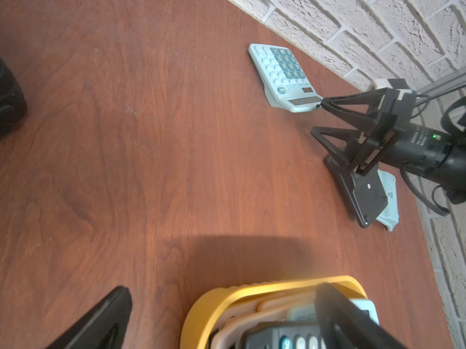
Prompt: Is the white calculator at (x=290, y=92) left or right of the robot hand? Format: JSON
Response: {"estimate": "right"}

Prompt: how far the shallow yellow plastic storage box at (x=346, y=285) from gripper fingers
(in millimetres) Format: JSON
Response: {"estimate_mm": 222}

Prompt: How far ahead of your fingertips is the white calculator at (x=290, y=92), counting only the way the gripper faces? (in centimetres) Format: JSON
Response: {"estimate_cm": 31.2}

